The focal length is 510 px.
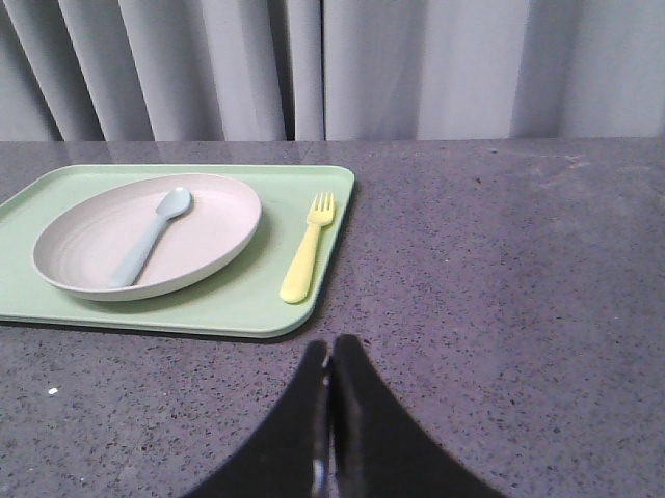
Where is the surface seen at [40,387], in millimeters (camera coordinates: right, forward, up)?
(-195, 347, -101)

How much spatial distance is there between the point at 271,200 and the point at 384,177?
12.7 cm

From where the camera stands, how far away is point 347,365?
3.83 inches

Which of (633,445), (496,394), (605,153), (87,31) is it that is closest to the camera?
(633,445)

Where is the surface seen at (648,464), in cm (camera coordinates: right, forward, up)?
(16.4, 26.3, -11.7)

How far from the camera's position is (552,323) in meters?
0.35

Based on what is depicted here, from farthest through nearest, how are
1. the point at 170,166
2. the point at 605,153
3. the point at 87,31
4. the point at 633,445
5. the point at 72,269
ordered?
1. the point at 87,31
2. the point at 170,166
3. the point at 605,153
4. the point at 72,269
5. the point at 633,445

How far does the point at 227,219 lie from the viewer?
0.51 meters

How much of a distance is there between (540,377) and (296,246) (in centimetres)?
22.8

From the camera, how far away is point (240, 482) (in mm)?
64

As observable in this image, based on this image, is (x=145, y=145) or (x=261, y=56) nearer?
(x=261, y=56)

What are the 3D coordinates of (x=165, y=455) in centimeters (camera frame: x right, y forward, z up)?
(-9.3, 29.4, -12.5)

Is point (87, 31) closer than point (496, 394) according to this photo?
No

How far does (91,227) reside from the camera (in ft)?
1.63

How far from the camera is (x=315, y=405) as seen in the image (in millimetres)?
84

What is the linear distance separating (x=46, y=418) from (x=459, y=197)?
39.2 cm

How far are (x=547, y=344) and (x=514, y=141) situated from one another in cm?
34.2

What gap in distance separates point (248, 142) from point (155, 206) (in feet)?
0.64

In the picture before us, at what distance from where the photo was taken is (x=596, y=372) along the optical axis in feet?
1.03

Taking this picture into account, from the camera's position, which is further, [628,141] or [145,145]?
[145,145]

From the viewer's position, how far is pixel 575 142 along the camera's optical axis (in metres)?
0.59

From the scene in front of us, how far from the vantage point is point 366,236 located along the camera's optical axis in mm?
466

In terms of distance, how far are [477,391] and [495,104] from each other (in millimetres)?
408
